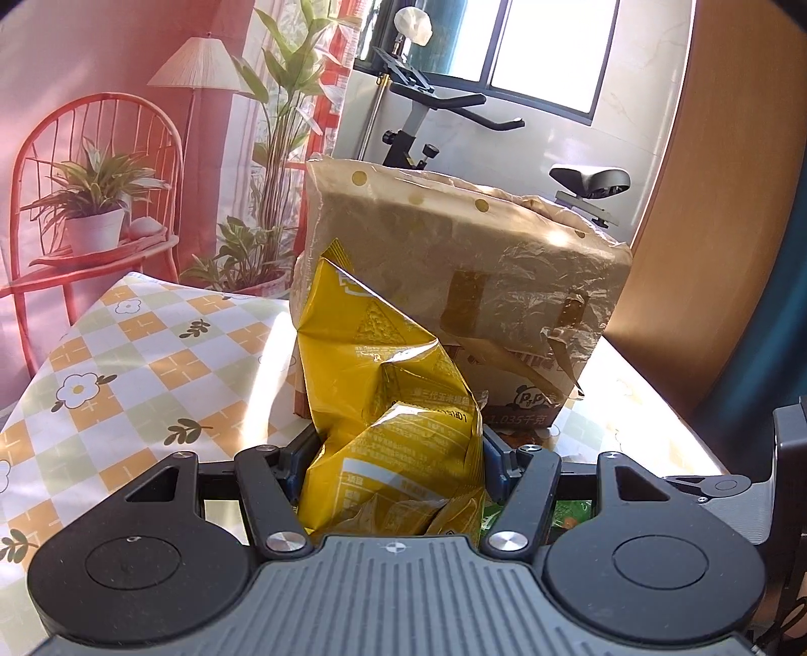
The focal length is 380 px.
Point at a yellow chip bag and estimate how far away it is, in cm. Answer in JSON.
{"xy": [399, 466], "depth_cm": 10.7}
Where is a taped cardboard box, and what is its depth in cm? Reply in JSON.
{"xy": [517, 283], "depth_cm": 29.1}
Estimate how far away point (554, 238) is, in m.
0.270
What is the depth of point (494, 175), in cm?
127.5
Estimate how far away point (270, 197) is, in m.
0.935
